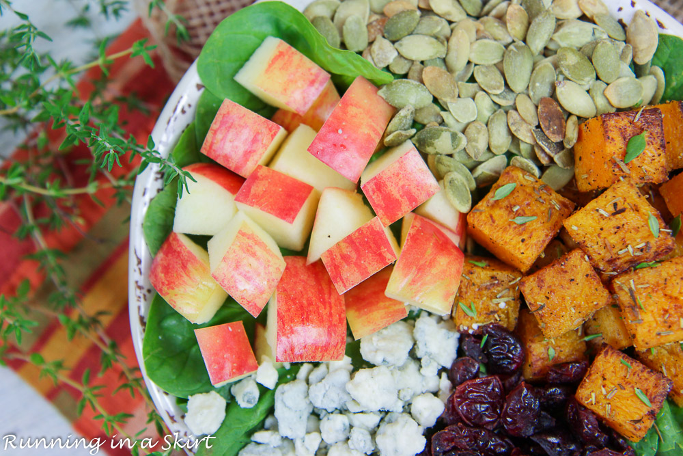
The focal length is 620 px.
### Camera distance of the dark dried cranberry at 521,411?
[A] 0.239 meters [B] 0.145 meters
B

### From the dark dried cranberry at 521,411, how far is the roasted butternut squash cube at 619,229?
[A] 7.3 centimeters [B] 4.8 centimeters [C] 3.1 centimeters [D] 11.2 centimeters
B

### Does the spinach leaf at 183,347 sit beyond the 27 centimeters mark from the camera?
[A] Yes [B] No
B

